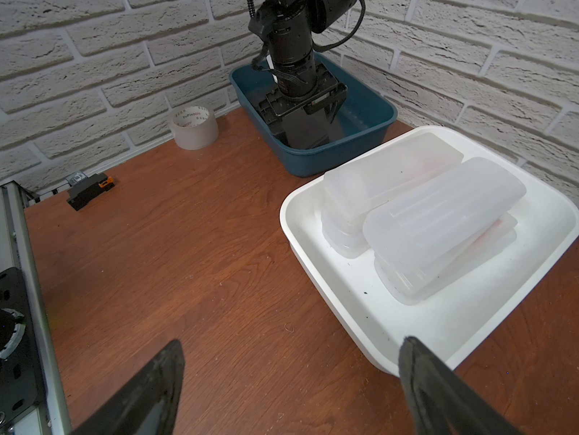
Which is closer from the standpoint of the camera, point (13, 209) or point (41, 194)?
point (13, 209)

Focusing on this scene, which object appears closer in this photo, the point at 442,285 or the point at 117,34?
the point at 442,285

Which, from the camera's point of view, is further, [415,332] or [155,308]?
[155,308]

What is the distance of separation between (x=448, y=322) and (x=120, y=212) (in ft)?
1.69

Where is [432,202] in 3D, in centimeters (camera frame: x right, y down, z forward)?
(17.6, -1.8, 29.5)

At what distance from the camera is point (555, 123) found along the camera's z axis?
0.38m

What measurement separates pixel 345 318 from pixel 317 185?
0.18m

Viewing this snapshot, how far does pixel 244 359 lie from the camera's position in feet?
0.94

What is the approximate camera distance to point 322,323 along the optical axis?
308 mm

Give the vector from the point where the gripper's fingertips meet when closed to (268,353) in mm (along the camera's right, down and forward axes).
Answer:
(-27, 100, 194)

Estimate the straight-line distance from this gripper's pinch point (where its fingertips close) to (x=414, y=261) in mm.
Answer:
210

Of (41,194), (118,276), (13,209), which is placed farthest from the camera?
(41,194)

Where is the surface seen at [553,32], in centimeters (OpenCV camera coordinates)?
(38.3, -24.9, 34.1)

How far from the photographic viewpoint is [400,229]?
0.28 metres

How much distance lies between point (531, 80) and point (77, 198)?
0.77 meters

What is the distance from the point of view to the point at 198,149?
1.681 ft

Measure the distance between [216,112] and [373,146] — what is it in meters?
0.42

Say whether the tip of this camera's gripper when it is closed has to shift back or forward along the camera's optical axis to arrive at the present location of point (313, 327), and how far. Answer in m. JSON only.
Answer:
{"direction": "forward", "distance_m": 0.209}

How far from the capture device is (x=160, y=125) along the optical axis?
1.920 ft

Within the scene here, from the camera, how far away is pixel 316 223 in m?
0.38

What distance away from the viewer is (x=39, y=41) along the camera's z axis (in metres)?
0.39

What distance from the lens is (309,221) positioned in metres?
0.38

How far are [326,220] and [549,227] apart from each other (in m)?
0.30

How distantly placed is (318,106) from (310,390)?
1.163 ft

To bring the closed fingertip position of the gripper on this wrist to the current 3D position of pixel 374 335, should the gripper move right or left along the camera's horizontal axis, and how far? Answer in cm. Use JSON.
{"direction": "right", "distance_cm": 9.9}

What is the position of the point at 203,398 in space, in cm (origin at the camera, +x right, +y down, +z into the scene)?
(-9.3, 18.1, 26.7)

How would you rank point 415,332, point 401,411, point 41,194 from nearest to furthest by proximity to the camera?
point 401,411, point 415,332, point 41,194
